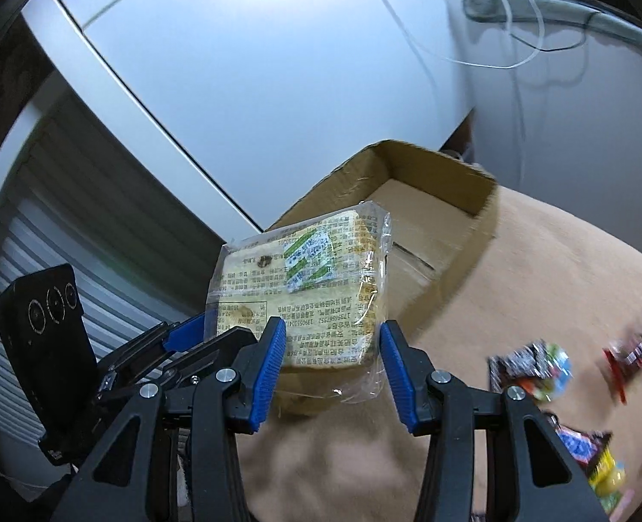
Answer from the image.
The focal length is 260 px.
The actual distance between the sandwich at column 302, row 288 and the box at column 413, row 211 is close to 19.9 cm.
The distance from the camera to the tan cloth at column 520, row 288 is 18.2 cm.
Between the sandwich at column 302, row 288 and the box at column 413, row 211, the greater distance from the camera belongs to the box.
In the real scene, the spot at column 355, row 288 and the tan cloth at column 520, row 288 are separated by 17.3 cm, point to point.
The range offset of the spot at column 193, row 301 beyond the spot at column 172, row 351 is 29.5 cm.
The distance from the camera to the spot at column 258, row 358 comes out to 8.7 cm.
